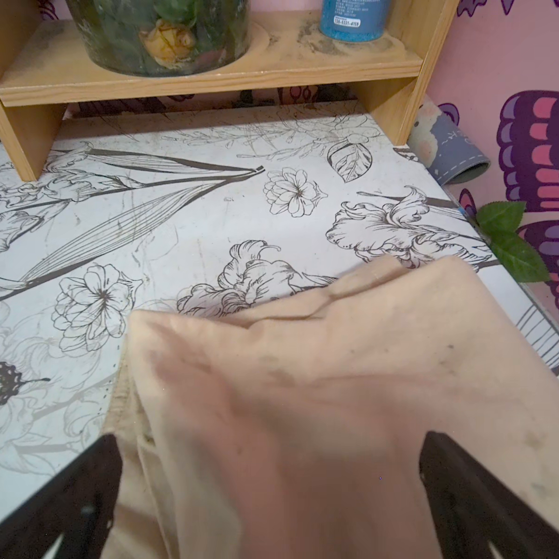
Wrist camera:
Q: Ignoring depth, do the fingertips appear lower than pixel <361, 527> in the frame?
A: No.
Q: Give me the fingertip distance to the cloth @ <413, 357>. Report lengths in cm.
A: Approximately 10.4 cm.
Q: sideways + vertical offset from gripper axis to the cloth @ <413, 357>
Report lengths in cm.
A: Right by 7.3 cm and down by 2.5 cm.
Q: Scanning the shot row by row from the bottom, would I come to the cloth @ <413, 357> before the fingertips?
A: No.
